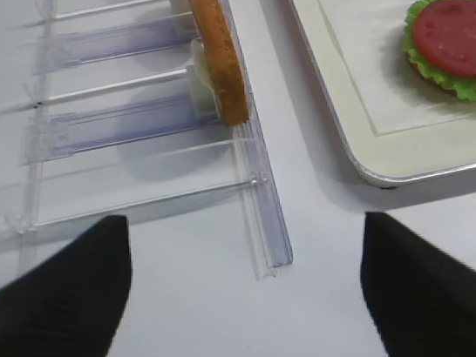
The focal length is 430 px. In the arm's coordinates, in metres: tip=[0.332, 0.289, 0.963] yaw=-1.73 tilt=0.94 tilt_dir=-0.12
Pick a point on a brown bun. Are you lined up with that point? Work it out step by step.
Brown bun: at (223, 64)
Going straight down, the gripper lands at: (258, 334)
Gap right in the image ~ -0.017 m
Gap up in the image ~ 0.141 m
Image right, in the arm's axes = (cos(yaw), sin(yaw)) = (cos(-1.73), sin(-1.73)) = (-0.159, -0.987)
Image up, in the arm's axes = (-sin(yaw), cos(yaw)) = (0.987, -0.159)
Move = gap right * image right + gap up * image up = -0.017 * (-0.159, -0.987) + 0.141 * (0.987, -0.159) = (0.142, -0.006) m
Target = tip + move = (0.332, 0.289) + (0.142, -0.006) = (0.474, 0.283) m
Distance to move = sqrt(0.142**2 + (-0.006)**2) = 0.142 m
Lined up (within 0.02 m)? 0.142 >= 0.02, so no
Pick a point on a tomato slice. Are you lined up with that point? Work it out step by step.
Tomato slice: at (467, 36)
Going straight down, the gripper lands at: (258, 334)
Gap right in the image ~ 0.167 m
Gap up in the image ~ 0.207 m
Image right, in the arm's axes = (cos(yaw), sin(yaw)) = (cos(-1.73), sin(-1.73)) = (-0.159, -0.987)
Image up, in the arm's axes = (-sin(yaw), cos(yaw)) = (0.987, -0.159)
Move = gap right * image right + gap up * image up = 0.167 * (-0.159, -0.987) + 0.207 * (0.987, -0.159) = (0.178, -0.198) m
Target = tip + move = (0.332, 0.289) + (0.178, -0.198) = (0.510, 0.091) m
Distance to move = sqrt(0.178**2 + (-0.198)**2) = 0.266 m
Lined up (within 0.02 m)? 0.266 >= 0.02, so no
